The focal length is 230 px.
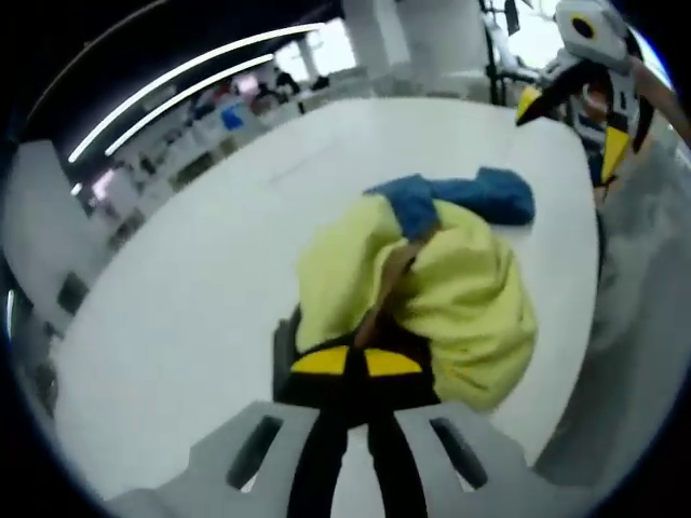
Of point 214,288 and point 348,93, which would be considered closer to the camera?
point 214,288

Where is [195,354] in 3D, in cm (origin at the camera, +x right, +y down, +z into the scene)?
(-18.4, 11.9, 20.2)

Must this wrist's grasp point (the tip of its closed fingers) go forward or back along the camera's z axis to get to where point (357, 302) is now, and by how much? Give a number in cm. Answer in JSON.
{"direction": "forward", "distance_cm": 3.0}

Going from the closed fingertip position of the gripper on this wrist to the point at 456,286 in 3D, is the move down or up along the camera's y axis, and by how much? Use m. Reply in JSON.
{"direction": "up", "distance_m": 0.026}

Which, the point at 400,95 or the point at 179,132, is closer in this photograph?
the point at 400,95

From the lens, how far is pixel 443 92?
3.554m

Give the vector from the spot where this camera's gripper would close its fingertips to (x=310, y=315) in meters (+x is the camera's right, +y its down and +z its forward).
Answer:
(-0.027, -0.008, 0.025)

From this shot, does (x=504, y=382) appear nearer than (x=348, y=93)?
Yes

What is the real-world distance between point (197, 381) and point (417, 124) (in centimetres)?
67.1

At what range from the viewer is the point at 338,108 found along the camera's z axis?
904mm

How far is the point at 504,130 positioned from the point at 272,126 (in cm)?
218.5

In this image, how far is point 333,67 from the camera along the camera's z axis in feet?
12.650

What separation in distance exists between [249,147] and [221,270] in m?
0.747

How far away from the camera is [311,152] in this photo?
0.528 metres

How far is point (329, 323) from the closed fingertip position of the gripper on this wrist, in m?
0.028

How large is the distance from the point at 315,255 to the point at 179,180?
9.139 ft

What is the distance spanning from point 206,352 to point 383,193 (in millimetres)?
265

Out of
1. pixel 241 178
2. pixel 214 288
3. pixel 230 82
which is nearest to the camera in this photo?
pixel 214 288

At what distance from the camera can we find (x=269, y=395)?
0.527 feet

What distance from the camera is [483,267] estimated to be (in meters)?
0.153

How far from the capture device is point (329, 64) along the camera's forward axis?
12.549ft

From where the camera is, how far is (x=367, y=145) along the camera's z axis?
0.476 meters

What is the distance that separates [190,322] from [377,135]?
1.777 feet

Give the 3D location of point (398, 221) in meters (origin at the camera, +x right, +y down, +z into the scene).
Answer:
(0.043, -0.029, 0.213)

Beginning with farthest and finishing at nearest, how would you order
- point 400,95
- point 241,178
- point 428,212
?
point 400,95 → point 241,178 → point 428,212

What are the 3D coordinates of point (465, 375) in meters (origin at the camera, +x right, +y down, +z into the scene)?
(0.072, 0.079, 0.120)

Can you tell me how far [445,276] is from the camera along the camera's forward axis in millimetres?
160
